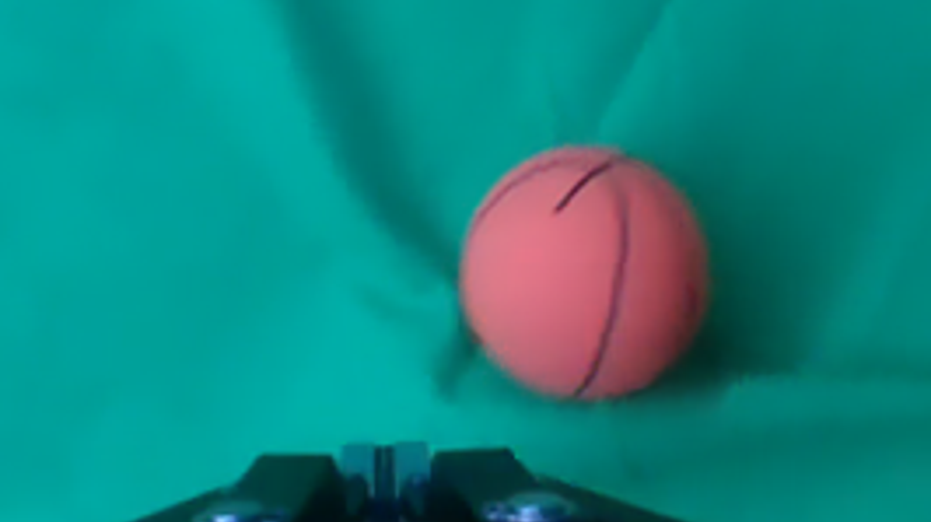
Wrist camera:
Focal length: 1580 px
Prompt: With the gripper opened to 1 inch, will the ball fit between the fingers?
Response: no

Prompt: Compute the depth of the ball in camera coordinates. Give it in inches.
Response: 14.4

